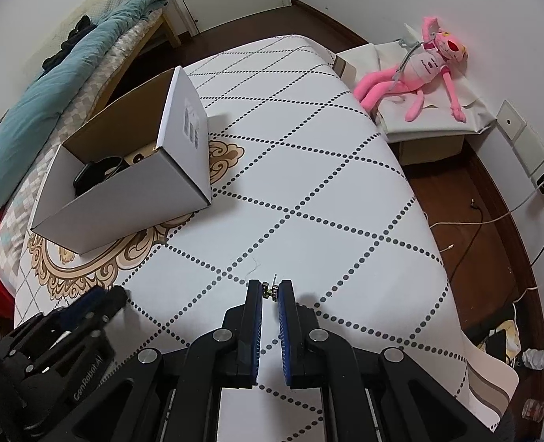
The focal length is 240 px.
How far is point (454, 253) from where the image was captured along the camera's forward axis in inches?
19.59

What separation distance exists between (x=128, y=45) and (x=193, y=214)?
117.3cm

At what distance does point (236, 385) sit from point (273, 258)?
0.323 feet

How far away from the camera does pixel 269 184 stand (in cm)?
18.0

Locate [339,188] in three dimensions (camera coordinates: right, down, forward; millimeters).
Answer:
(48, -23, 165)

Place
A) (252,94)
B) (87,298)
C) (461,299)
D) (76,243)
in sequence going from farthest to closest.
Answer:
1. (461,299)
2. (252,94)
3. (76,243)
4. (87,298)

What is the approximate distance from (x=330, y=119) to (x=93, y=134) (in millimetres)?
250

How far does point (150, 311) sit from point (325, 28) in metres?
1.664

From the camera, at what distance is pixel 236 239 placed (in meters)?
0.168

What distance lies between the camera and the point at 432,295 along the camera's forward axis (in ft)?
0.392

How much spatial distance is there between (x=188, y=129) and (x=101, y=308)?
0.150 metres

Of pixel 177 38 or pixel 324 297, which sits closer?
pixel 324 297

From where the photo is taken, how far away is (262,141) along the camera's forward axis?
20.2 cm

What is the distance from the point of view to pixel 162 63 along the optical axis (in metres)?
1.436

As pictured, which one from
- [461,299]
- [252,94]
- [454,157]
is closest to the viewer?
[252,94]

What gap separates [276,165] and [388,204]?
89 mm

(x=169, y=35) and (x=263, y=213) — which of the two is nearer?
(x=263, y=213)

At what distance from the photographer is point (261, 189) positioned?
7.11 inches

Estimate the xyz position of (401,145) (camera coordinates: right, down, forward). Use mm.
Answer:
(308, -181, 500)

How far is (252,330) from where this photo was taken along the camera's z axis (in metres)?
0.077

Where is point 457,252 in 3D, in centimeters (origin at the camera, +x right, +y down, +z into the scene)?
(48.2, 8.1, 49.6)

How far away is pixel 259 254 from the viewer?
0.159 metres

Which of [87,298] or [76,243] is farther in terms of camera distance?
[76,243]
